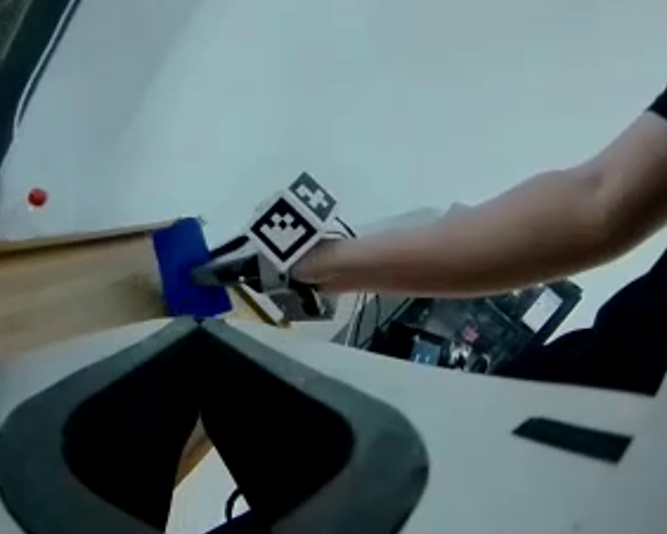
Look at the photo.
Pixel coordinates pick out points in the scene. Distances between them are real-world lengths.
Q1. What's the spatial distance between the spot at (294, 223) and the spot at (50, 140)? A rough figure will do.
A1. 46 centimetres

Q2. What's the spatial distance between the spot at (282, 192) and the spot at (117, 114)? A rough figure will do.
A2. 31 centimetres

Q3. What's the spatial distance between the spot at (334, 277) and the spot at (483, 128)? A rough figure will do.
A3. 113 centimetres

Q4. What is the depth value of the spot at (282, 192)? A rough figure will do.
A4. 35 centimetres

